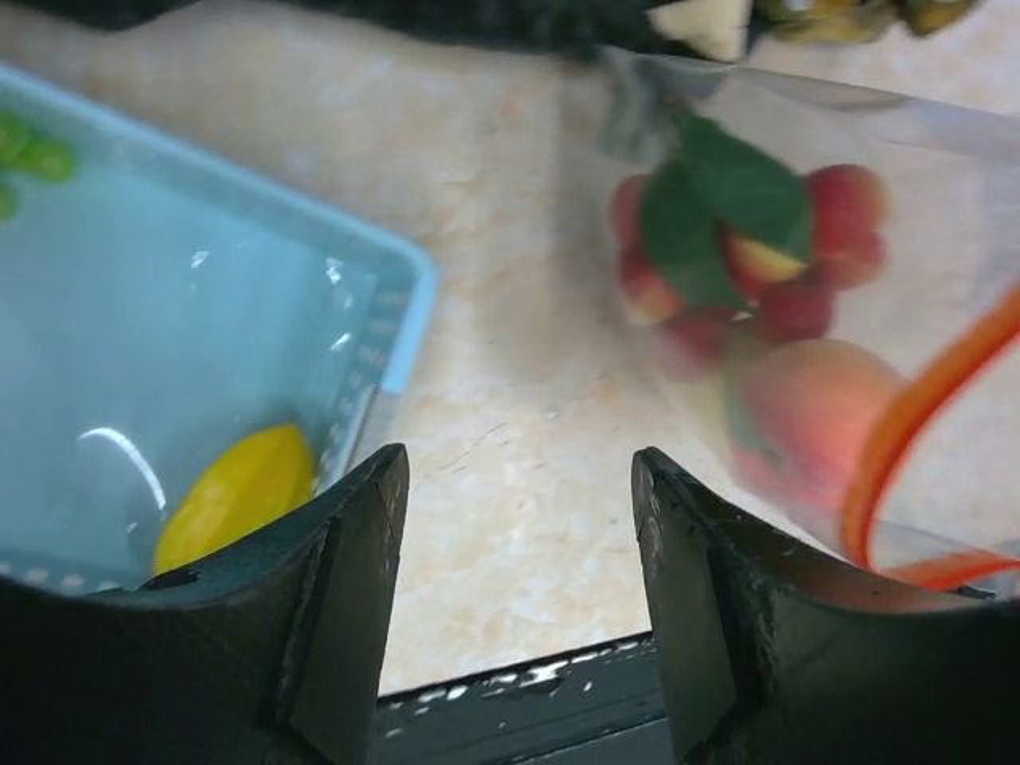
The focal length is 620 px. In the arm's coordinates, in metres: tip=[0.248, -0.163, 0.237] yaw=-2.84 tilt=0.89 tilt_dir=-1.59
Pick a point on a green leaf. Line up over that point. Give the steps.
Green leaf: at (749, 190)
Spot straight below the gripper: (386, 400)
Offset right in the image ≈ 0.123 m
Offset up in the image ≈ 0.092 m
Image right, in the arm's axes = (cos(yaw), sin(yaw)) = (cos(-2.84), sin(-2.84)) = (-0.955, -0.297)
Image up, in the arm's axes = (-sin(yaw), cos(yaw)) = (0.297, -0.955)
Move = offset right * image right + offset up * image up = 0.123 * (-0.955, -0.297) + 0.092 * (0.297, -0.955) = (-0.090, -0.124) m
Target = tip + move = (0.248, -0.163) + (-0.090, -0.124) = (0.158, -0.287) m
Distance to move = sqrt((-0.090)^2 + (-0.124)^2) = 0.153 m
Lined up already (within 0.02 m)? 0.153 >= 0.02, so no
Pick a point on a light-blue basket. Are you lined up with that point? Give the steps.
Light-blue basket: at (193, 306)
Spot straight below the gripper: (386, 400)
Offset right in the image ≈ -0.098 m
Offset up in the image ≈ 0.051 m
Image right, in the arm's axes = (cos(yaw), sin(yaw)) = (cos(-2.84), sin(-2.84)) = (-0.955, -0.297)
Image up, in the arm's axes = (-sin(yaw), cos(yaw)) = (0.297, -0.955)
Move = offset right * image right + offset up * image up = -0.098 * (-0.955, -0.297) + 0.051 * (0.297, -0.955) = (0.109, -0.020) m
Target = tip + move = (0.248, -0.163) + (0.109, -0.020) = (0.357, -0.183) m
Distance to move = sqrt(0.109^2 + (-0.020)^2) = 0.111 m
Lined up (within 0.02 m)? 0.111 >= 0.02, so no
